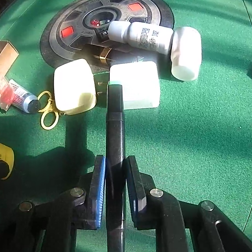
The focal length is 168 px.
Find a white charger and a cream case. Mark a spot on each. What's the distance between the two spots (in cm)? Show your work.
White charger: pixel (134, 85), depth ≈ 16.2 cm
Cream case: pixel (74, 87), depth ≈ 18.1 cm
Difference across the image ≈ 6.4 cm
Depth difference = 18.1 - 16.2 = 1.9 cm
Distance = sqrt(difference across the image^2 + depth difference^2) = sqrt(6.4^2 + 1.9^2) = 6.7 cm
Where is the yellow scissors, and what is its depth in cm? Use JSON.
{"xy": [48, 114], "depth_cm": 20.0}
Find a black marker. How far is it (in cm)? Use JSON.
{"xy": [115, 144], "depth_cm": 12.1}
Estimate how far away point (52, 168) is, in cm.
17.4
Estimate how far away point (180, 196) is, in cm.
13.8
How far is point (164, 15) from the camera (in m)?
0.223
